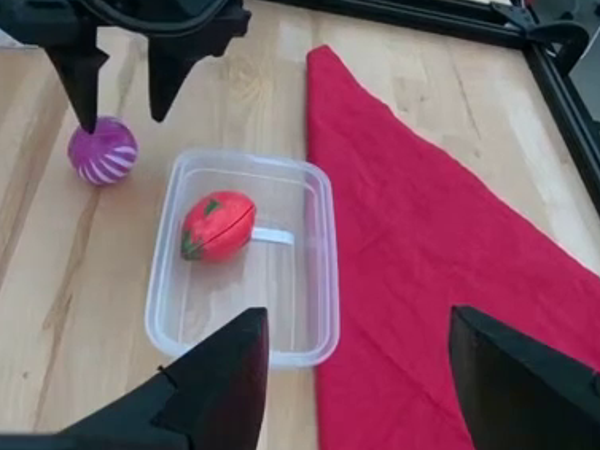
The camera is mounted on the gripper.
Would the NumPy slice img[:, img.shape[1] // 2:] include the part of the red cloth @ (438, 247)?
yes
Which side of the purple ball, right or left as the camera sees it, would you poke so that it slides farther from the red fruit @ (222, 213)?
right
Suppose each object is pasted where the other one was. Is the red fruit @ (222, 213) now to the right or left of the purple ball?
left
